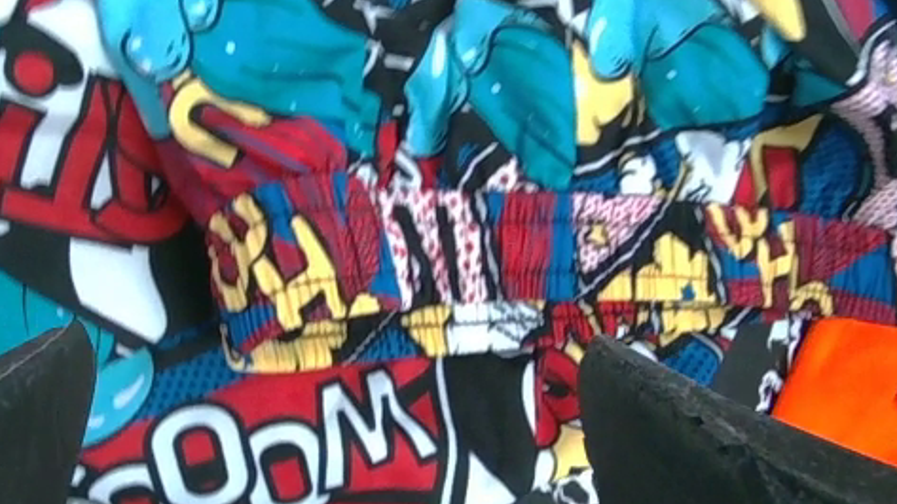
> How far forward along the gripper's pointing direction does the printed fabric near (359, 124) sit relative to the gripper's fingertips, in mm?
109 millimeters
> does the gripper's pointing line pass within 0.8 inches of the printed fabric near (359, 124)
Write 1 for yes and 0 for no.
0
